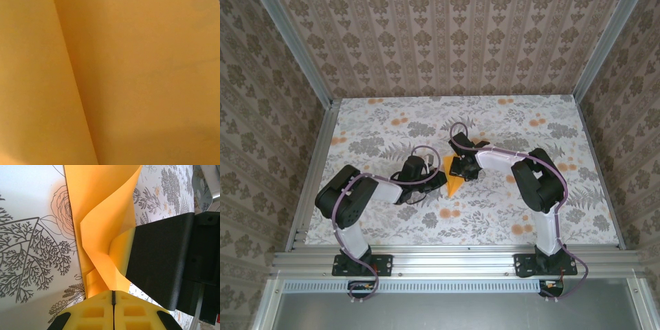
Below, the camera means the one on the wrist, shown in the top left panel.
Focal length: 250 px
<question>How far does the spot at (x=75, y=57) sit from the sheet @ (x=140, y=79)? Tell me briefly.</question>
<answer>About 2 cm.</answer>
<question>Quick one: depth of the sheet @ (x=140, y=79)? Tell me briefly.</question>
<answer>The depth is 8 cm.</answer>
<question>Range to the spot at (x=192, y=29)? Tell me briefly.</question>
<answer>The spot at (x=192, y=29) sits about 7 cm away.</answer>
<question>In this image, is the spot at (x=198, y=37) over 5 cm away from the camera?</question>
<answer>yes</answer>
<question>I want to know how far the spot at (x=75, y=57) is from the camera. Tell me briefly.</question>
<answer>The depth is 8 cm.</answer>
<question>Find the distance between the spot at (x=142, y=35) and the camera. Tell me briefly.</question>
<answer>Estimated at 7 cm.</answer>
